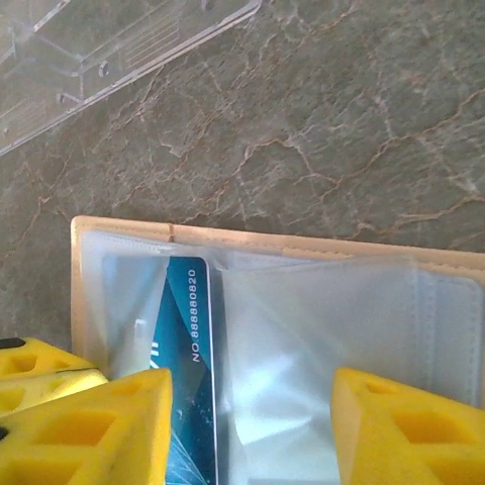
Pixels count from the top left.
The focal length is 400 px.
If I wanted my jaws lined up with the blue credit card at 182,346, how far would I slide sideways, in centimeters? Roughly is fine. 2 centimeters to the left, roughly.
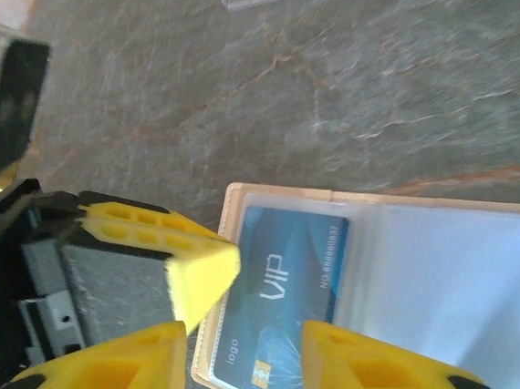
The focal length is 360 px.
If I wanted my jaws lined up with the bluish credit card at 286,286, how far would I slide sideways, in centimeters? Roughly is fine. 2 centimeters to the right, roughly.
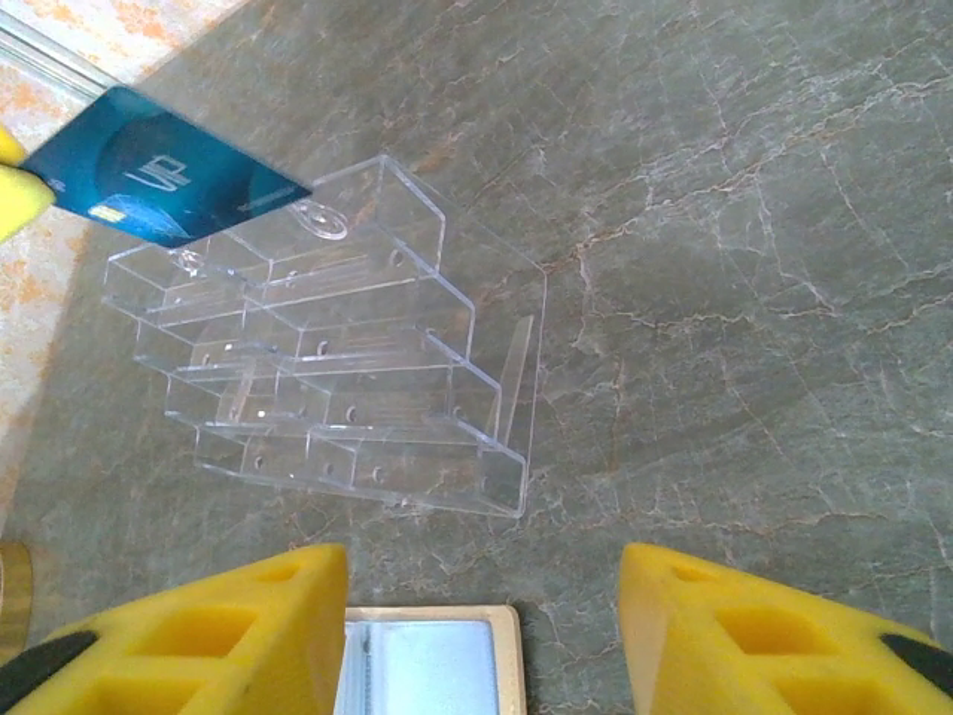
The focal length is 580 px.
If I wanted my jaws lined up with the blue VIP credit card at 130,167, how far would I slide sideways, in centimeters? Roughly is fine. 10 centimeters to the left, roughly.
